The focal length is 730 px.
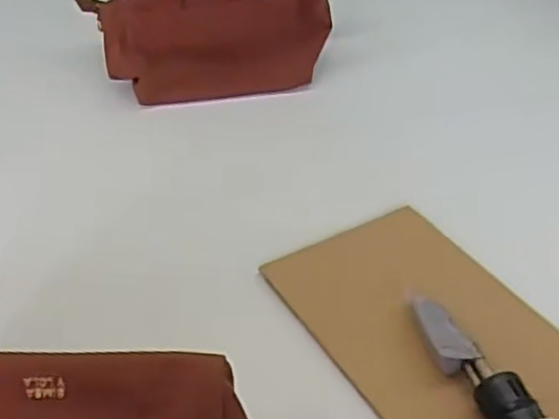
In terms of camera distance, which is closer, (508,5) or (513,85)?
(513,85)

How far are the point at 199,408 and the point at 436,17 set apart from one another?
0.912 metres

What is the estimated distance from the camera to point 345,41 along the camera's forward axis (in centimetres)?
117.0

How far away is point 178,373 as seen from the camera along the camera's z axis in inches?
18.70

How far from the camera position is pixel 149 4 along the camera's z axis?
0.953 metres

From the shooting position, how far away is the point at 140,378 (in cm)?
47.5

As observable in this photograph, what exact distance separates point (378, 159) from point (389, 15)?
12.01 inches

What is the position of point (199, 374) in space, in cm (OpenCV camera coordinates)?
(-5.2, 10.7, 47.4)

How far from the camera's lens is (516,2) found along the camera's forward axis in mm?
1224

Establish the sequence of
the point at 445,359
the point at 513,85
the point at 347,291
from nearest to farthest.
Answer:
the point at 445,359 < the point at 347,291 < the point at 513,85

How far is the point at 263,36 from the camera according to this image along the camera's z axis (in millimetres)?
986

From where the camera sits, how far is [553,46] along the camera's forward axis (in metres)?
1.082

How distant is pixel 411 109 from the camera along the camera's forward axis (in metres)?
1.067

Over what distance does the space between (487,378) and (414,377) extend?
0.062 meters

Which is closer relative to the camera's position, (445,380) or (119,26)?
(445,380)

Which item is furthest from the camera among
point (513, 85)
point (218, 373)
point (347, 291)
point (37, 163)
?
point (513, 85)

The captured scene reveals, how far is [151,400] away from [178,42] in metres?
0.607

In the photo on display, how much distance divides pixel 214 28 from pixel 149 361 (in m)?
0.605

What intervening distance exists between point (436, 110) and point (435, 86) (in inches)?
1.94

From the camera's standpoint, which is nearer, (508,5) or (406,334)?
(406,334)

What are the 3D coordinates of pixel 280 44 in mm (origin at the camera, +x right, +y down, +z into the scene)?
(0, -225, 990)

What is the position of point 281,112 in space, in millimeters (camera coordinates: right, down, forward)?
(2, -143, 1077)

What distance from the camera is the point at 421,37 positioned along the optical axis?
1.164 metres
